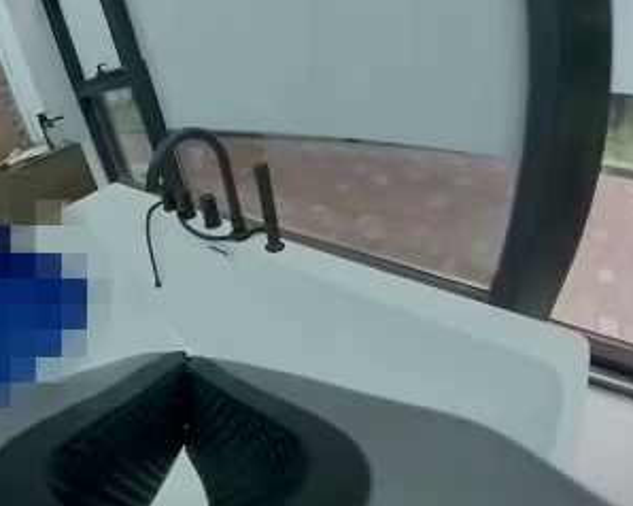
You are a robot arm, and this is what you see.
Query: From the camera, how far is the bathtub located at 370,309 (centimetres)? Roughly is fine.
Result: 58 cm
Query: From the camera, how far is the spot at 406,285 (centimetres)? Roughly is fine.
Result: 57 cm
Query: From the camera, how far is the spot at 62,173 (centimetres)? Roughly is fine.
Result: 110 cm
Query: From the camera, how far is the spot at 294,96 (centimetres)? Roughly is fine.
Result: 100 cm
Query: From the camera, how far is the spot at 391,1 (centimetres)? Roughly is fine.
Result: 69 cm
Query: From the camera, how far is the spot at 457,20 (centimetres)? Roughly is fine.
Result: 66 cm
